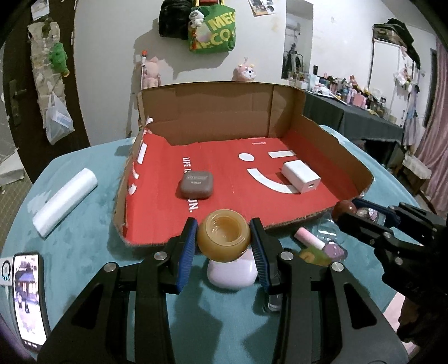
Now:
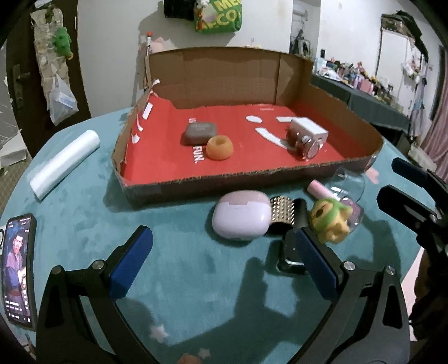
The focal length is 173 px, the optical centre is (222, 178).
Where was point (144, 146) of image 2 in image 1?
[141, 195]
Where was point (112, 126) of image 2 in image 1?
[108, 161]
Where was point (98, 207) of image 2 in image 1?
[102, 253]
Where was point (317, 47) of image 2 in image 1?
[310, 62]
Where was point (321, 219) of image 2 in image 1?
hidden
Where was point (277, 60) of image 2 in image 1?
[270, 92]
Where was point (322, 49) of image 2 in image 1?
[315, 66]
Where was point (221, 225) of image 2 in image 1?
[215, 278]
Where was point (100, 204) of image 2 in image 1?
[104, 250]
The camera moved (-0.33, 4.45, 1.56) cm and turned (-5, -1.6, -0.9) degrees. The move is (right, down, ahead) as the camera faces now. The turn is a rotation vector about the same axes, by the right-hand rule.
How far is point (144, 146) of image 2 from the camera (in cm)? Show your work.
In image 1: (141, 195)
Lens distortion: too large to triangulate
Depth by eye ≈ 20.6 cm
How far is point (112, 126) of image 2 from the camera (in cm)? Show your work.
In image 1: (108, 161)
Lens distortion: too large to triangulate
Depth by eye ≈ 31.7 cm
